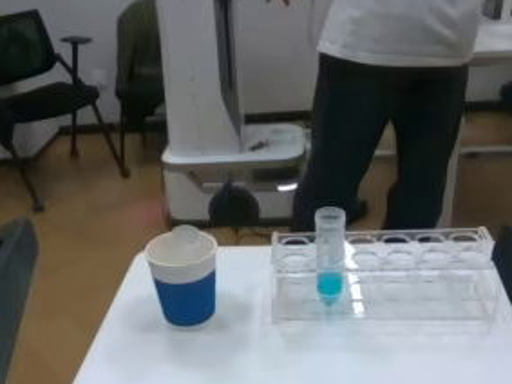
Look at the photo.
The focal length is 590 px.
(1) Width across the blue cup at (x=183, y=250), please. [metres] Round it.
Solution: That'd be about 0.07m.
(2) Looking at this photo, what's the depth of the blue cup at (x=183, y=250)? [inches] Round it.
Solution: Estimated at 25in.
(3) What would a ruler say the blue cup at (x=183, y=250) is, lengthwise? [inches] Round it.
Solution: I'd put the blue cup at (x=183, y=250) at 4in.
